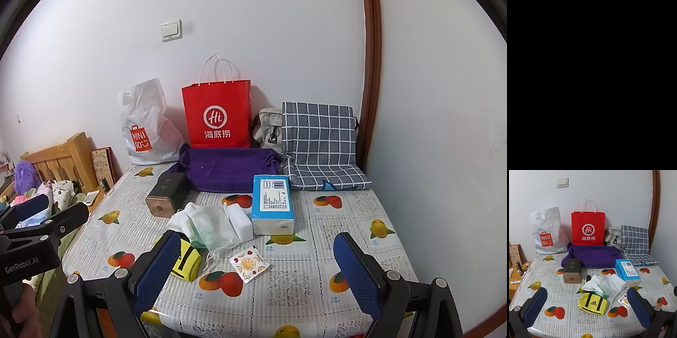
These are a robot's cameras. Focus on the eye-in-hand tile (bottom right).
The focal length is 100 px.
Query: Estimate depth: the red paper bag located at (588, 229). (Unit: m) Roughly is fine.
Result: around 0.63 metres
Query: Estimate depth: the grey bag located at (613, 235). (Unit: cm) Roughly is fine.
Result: around 68 centimetres
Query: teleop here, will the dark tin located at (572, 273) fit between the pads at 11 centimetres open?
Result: yep
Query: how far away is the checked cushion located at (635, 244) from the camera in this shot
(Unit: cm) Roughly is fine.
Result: around 64 centimetres
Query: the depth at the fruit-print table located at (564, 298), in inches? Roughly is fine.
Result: around 15 inches
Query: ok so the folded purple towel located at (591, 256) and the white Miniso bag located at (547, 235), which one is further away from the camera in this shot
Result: the folded purple towel
